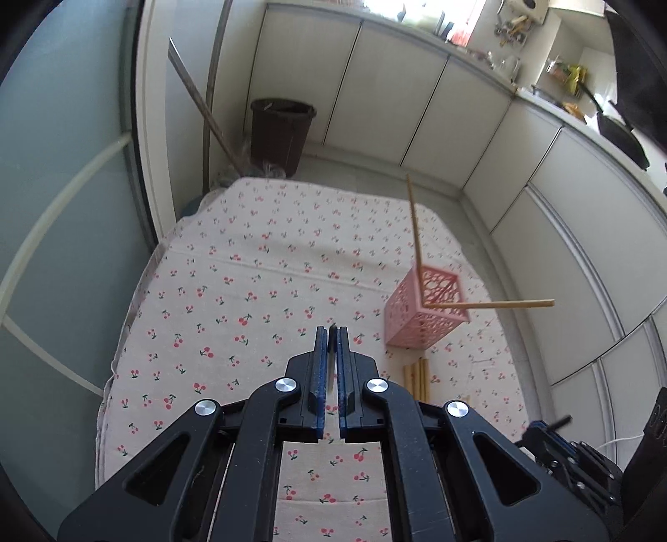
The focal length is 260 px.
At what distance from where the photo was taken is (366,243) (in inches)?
17.80

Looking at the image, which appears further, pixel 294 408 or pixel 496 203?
pixel 496 203

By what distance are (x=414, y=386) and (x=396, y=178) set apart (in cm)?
117.9

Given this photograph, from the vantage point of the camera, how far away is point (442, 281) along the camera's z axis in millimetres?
327

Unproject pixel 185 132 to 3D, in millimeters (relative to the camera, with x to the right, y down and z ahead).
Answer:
(-390, -370, 525)

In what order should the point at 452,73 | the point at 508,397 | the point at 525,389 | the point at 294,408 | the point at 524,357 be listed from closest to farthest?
the point at 294,408
the point at 508,397
the point at 525,389
the point at 524,357
the point at 452,73

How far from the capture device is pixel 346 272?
15.98 inches

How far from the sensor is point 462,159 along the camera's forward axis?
1.128 m

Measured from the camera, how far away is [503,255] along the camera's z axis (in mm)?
931

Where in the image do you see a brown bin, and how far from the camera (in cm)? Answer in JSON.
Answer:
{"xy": [281, 134], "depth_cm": 81.6}

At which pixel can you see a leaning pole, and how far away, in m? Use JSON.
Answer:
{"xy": [200, 100], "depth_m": 0.365}

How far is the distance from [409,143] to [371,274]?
979 mm

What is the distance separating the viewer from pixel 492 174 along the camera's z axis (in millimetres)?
1017

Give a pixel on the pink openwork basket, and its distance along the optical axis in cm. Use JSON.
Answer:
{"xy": [423, 312], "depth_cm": 26.6}

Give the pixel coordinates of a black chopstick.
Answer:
(332, 334)

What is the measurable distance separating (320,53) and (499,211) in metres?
1.038

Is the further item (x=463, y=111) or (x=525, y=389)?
(x=463, y=111)

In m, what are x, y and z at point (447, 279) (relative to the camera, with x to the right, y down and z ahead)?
(0.154, 0.010, 0.325)

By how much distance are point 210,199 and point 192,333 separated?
405 millimetres

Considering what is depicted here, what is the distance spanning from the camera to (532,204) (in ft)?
2.520

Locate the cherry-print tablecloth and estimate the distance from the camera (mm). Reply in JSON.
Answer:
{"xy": [250, 300], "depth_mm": 330}

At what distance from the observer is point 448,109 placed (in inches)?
36.63
